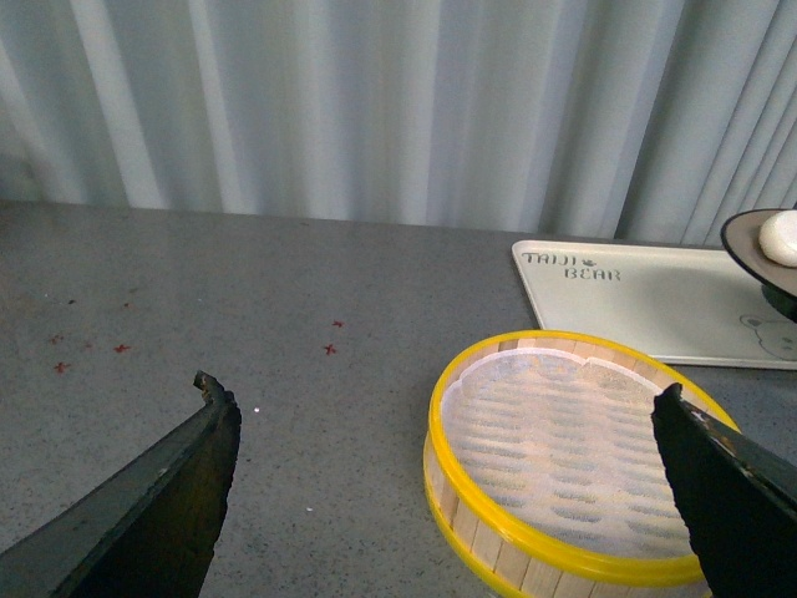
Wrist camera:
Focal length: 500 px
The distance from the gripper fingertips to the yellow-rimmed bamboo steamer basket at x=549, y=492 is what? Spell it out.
twenty-eight centimetres
